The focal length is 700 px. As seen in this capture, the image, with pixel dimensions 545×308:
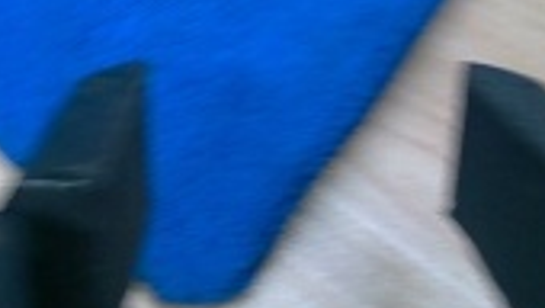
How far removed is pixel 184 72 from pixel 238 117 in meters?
0.018

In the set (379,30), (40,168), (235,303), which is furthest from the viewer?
(379,30)

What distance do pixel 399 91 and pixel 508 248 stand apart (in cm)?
8.0

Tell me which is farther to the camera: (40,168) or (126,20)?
(126,20)

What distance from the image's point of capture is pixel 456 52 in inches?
6.52

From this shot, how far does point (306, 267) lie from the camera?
148mm

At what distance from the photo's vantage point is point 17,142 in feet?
0.522

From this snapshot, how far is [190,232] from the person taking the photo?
15.1 centimetres

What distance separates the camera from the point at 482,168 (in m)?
0.091

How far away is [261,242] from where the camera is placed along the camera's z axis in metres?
0.150

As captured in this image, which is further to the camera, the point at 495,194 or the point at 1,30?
the point at 1,30

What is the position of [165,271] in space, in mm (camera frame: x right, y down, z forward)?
(-23, 24, 148)

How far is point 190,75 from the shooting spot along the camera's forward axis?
0.164m

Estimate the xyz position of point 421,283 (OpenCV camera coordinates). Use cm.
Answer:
(3.0, 2.6, 14.7)

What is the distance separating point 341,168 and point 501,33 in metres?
0.052

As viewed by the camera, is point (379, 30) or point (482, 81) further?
point (379, 30)

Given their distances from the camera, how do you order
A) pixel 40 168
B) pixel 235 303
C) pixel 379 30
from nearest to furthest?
pixel 40 168 < pixel 235 303 < pixel 379 30

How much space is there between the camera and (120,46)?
0.168 metres

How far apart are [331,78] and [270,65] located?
0.015 metres

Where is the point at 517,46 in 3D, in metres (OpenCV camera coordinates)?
(0.058, -0.026, 0.166)

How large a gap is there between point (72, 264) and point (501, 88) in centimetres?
5.7

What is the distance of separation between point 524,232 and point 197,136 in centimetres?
9.0

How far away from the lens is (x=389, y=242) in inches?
5.91
